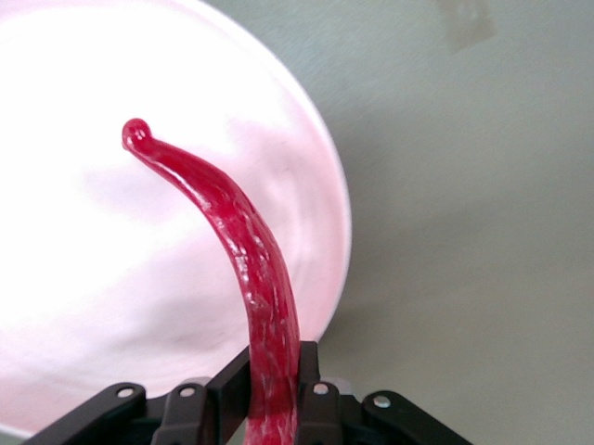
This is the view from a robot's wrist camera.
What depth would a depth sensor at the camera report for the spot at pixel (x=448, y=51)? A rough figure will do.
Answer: 6 inches
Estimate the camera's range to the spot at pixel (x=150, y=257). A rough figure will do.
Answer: 7 inches
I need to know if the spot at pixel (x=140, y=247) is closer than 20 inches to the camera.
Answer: yes
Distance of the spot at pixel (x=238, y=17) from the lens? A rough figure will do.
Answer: 6 inches
